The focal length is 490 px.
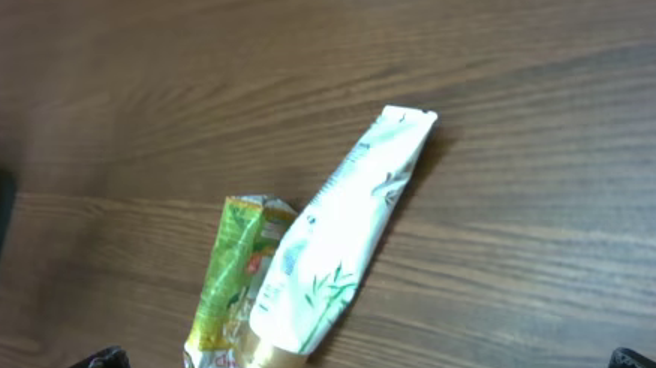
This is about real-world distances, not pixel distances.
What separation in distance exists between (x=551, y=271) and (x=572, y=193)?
5.0cm

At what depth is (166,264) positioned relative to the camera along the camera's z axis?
465 mm

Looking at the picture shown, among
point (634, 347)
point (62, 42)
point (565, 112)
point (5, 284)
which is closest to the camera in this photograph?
point (634, 347)

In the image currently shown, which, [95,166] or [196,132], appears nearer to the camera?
[196,132]

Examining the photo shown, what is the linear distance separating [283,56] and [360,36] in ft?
0.26

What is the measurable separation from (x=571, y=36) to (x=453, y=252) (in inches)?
6.45

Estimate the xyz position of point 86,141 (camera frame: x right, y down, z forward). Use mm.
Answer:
(-280, -49, 587)

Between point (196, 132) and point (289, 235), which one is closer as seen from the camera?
point (289, 235)

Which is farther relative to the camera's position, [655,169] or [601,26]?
[601,26]

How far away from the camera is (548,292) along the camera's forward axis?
282 millimetres

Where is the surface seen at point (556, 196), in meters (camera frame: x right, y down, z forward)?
(0.143, 0.008, 0.293)

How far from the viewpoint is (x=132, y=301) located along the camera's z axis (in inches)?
18.79

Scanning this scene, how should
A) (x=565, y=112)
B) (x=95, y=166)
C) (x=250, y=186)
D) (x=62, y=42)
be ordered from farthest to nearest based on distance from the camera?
(x=62, y=42) → (x=95, y=166) → (x=250, y=186) → (x=565, y=112)

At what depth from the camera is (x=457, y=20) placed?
1.190 ft

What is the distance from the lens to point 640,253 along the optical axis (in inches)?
10.28

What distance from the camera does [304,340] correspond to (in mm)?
320

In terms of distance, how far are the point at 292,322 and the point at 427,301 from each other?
0.09 metres

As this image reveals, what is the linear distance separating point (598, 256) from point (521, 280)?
0.152 feet

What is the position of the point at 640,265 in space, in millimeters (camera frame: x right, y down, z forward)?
(177, 46, 260)

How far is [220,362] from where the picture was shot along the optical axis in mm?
351

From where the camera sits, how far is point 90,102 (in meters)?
0.60

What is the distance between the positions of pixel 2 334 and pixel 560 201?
61.9cm

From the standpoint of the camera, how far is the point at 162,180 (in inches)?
19.58
